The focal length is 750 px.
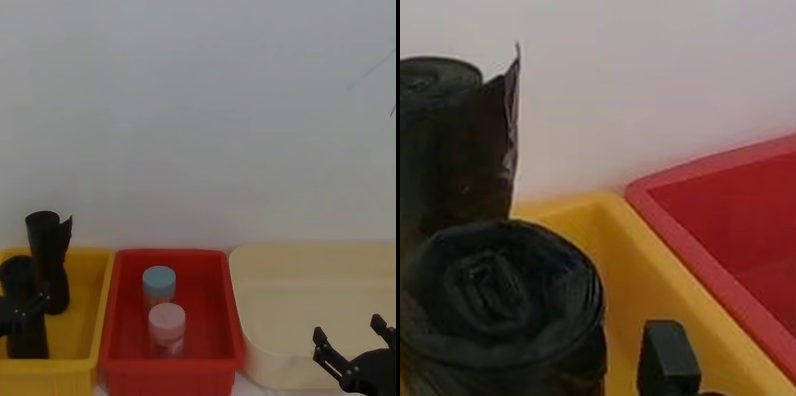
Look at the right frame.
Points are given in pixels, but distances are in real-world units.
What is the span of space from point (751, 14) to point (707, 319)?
0.162 metres

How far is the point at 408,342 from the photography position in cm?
13.4

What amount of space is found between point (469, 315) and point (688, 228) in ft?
0.813

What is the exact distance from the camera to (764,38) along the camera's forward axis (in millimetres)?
380

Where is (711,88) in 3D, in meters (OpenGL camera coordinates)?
(0.053, 0.052, -0.380)

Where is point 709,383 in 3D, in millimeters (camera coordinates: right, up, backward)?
(40, -67, -274)

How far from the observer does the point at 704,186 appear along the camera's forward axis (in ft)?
1.212

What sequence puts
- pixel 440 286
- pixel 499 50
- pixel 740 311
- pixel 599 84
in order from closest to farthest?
pixel 440 286, pixel 740 311, pixel 499 50, pixel 599 84

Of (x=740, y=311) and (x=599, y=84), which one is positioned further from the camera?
(x=599, y=84)

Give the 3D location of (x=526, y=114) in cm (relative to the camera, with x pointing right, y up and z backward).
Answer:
(-3.3, 3.7, -34.3)

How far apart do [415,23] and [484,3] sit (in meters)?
0.029

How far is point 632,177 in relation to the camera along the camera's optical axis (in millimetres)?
384

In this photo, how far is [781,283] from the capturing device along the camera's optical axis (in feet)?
1.308

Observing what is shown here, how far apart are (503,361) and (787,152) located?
0.916ft

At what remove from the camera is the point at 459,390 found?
13.2cm

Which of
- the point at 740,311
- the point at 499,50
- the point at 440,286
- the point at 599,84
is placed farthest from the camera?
the point at 599,84

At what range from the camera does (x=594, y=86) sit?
352mm

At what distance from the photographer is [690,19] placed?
35.9 cm

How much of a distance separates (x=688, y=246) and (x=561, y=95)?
9.1 centimetres

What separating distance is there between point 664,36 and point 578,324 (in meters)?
0.242

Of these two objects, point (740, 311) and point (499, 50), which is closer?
point (740, 311)

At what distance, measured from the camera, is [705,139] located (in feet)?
1.290
